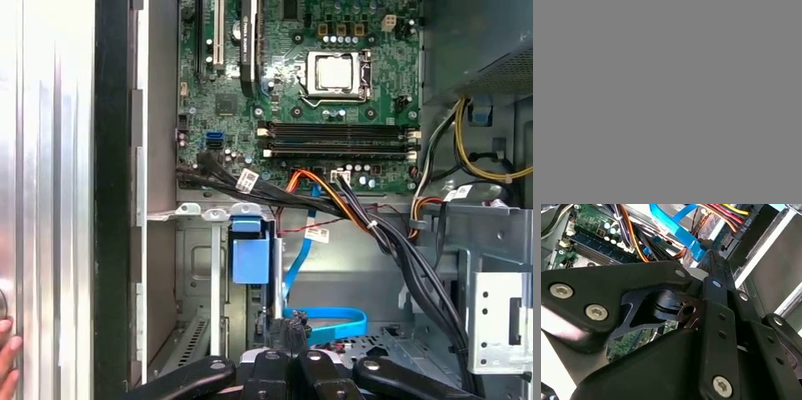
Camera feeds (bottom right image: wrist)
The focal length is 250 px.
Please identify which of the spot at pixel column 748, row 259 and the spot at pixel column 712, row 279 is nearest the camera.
the spot at pixel column 712, row 279
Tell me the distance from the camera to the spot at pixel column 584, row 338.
7.3 cm
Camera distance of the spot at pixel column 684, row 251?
27.4 cm
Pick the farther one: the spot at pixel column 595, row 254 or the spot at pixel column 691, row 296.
the spot at pixel column 595, row 254
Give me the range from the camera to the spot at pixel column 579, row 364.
7.4 cm
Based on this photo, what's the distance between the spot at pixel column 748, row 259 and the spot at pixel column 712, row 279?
8.0 cm
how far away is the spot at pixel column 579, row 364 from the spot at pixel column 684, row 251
21.8 cm
